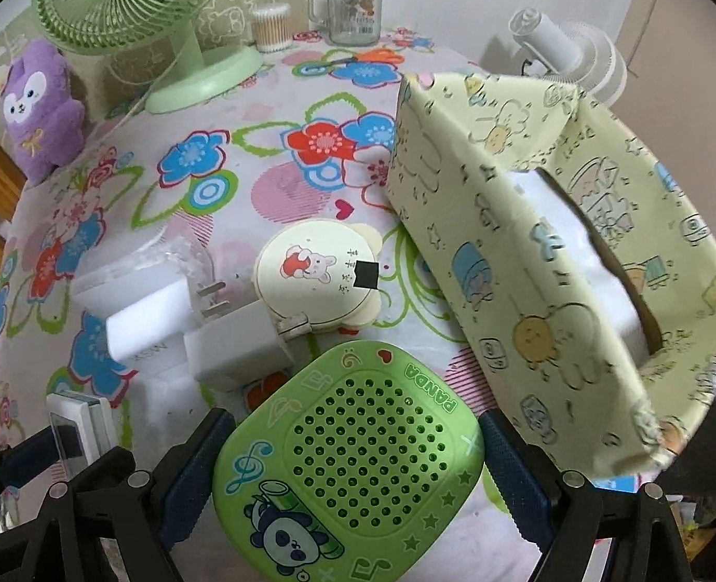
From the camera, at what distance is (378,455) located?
9.1 cm

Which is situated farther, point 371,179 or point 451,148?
point 371,179

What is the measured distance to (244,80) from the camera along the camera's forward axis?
0.325 m

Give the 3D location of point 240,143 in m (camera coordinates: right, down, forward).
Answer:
(-0.106, -0.139, 0.259)

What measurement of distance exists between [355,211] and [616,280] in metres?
0.205

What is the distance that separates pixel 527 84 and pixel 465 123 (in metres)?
0.056

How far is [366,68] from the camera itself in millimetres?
328

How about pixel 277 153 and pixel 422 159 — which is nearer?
pixel 422 159

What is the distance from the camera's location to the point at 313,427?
3.72 inches

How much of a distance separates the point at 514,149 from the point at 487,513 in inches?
9.27

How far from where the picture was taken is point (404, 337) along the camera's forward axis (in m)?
0.178

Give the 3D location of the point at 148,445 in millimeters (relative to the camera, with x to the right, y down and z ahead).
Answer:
(-128, 89, 145)

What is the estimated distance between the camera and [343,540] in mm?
72

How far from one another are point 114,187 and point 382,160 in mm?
268

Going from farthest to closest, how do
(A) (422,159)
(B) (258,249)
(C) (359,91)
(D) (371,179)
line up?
(C) (359,91) > (D) (371,179) > (B) (258,249) > (A) (422,159)

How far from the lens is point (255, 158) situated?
0.809 ft

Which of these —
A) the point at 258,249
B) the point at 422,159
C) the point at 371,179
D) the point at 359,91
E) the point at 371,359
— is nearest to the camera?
the point at 371,359

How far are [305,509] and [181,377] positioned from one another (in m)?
0.127

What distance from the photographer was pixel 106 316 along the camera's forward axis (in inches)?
6.06

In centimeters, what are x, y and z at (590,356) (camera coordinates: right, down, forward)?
(7.6, 1.9, 8.3)

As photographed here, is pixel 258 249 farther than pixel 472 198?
Yes

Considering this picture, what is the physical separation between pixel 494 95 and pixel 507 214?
0.335ft

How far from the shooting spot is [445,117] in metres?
0.117
